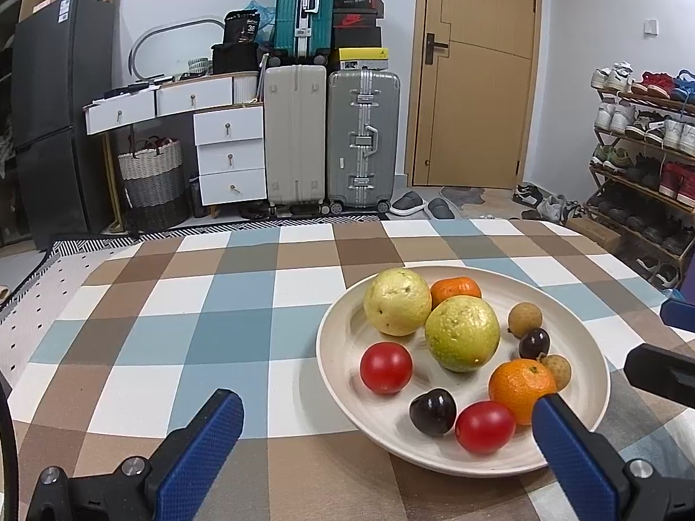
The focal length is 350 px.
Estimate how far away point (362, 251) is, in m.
0.434
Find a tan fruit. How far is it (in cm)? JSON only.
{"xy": [525, 317], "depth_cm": 28.0}
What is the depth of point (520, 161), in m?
3.068
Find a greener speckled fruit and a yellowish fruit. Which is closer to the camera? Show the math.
Greener speckled fruit: at (463, 327), depth: about 23.1 cm
Yellowish fruit: at (397, 296), depth: about 26.1 cm
Depths: 23.1 < 26.1
Answer: greener speckled fruit
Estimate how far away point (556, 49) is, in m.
2.332
